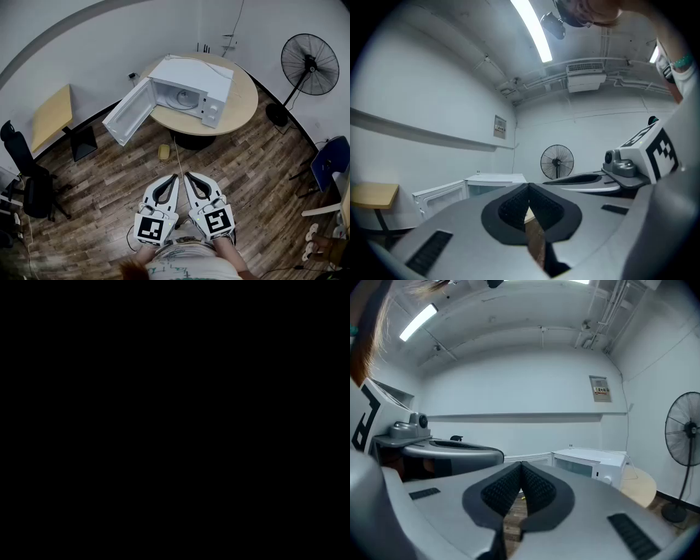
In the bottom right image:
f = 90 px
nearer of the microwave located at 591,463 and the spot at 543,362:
microwave located at 591,463
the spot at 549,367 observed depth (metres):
1.59
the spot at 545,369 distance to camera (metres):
1.60
